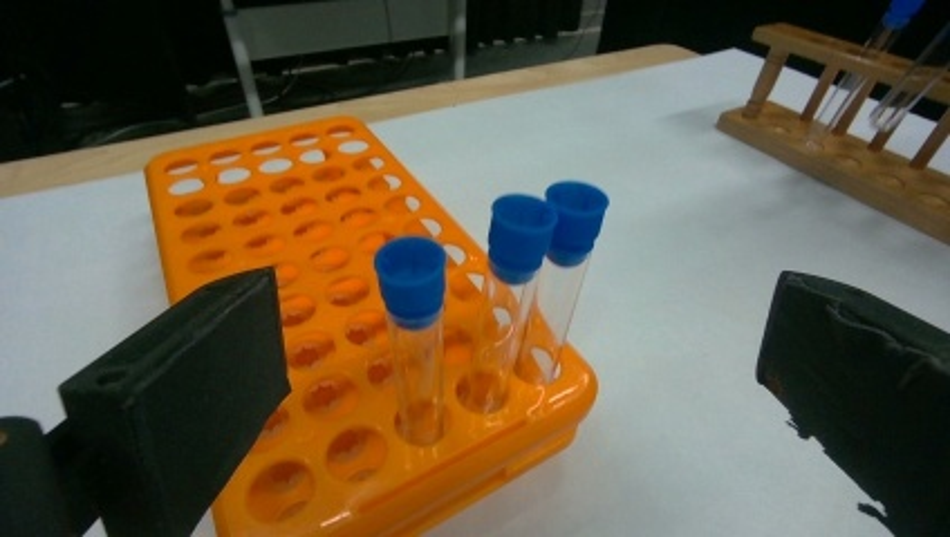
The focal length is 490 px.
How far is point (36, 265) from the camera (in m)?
0.268
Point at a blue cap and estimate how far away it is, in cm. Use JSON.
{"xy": [523, 215], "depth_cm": 12.0}
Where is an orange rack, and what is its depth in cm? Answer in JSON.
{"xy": [292, 198], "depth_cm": 24.4}
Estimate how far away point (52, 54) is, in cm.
147.9
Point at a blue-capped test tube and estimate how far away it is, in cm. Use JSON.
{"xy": [411, 258], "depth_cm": 11.1}
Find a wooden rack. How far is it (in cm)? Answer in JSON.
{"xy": [895, 184], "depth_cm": 34.7}
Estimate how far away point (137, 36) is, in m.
1.341
